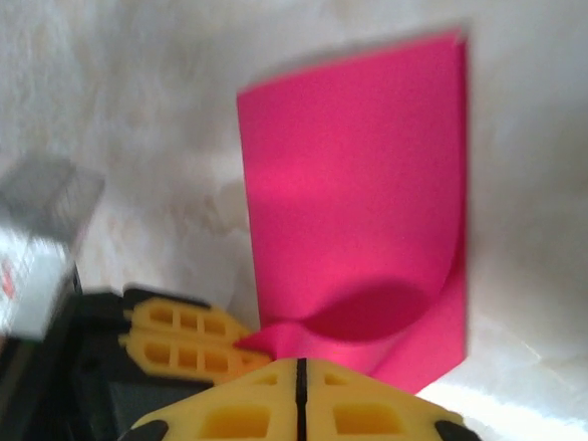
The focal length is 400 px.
The surface at (184, 145) is it farther from camera than the surface at (141, 183)? (Y/N) Answer: N.
How far do you reckon the surface at (582, 142) is from the surface at (426, 365)? Report lengths in inches. Answer: 3.1 in.
Tell me by how much the surface at (279, 49) is farther from the camera than the surface at (426, 365). Report lengths in inches. Answer: 1.5 in.
Guess how far the surface at (115, 4) is from the lens. Report lengths in inches. Answer: 10.5 in.
Which is further off, the surface at (582, 142) or the surface at (158, 61)? Answer: The surface at (158, 61).
How far do you reckon the surface at (141, 183) is from the surface at (115, 4)? Report lengths in inches. Answer: 4.8 in.
Checking: how far is the surface at (279, 49) from the surface at (158, 61)? Report lengths in inches. Answer: 4.1 in.
